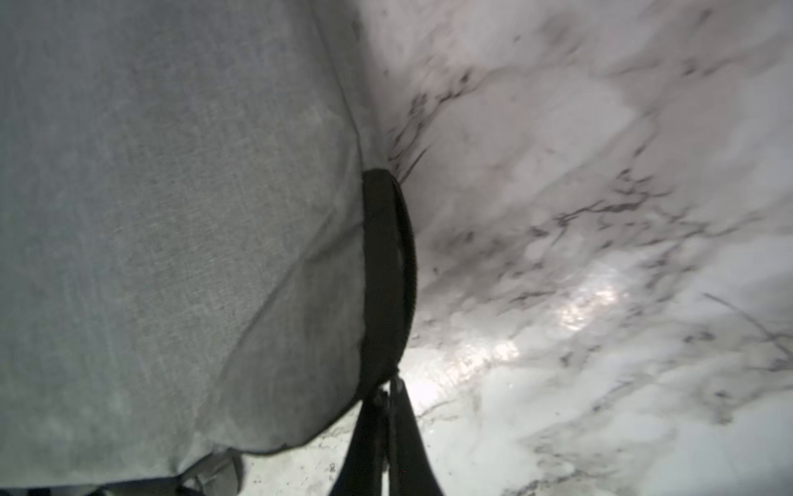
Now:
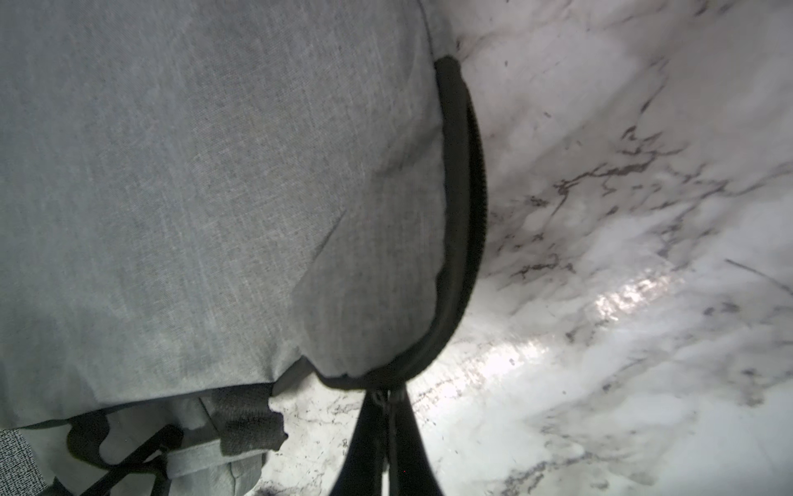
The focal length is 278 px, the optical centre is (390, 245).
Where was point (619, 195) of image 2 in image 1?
[613, 230]
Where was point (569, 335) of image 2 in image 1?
[563, 359]
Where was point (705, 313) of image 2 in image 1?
[685, 340]
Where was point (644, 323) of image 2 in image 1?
[631, 348]
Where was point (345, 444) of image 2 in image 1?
[332, 469]
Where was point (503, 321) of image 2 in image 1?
[502, 344]
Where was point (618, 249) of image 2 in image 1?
[611, 280]
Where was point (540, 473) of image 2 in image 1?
[532, 491]
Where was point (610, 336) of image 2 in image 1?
[601, 360]
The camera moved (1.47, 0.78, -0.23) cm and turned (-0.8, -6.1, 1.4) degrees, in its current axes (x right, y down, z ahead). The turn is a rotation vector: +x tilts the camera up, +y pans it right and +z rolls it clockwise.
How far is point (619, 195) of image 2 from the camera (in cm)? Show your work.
Match in image 1: (613, 230)
Lens distortion: small
Without the rotation = (613, 230) rotated by (0.8, 6.1, -1.4) degrees = (666, 218)
Parallax in x = 666 - 619 = 47 px
Pixels from centre = 666 - 390 = 276 px
Depth = (focal length * move right - pixels from centre * move ahead) / parallax = (278 * 1.47 - 276 * (-0.23)) / 47 = (408.66 - (-63.48)) / 47 = 472.14 / 47 = 10.0 cm
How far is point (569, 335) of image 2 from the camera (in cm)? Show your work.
Match in image 1: (563, 359)
Lens distortion: small
Without the rotation = (563, 359) rotated by (0.8, 6.1, -1.4) degrees = (609, 358)
Parallax in x = 609 - 569 = 40 px
Pixels from centre = 609 - 390 = 219 px
Depth = (focal length * move right - pixels from centre * move ahead) / parallax = (278 * 1.47 - 219 * (-0.23)) / 40 = (408.66 - (-50.37)) / 40 = 459.03 / 40 = 11.5 cm
